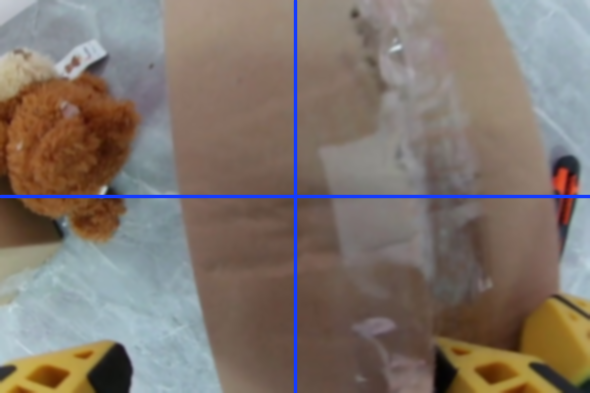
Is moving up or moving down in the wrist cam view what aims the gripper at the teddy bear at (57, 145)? Up
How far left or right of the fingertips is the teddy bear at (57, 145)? Left: 5.1 inches
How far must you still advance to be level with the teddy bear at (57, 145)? 4.3 inches
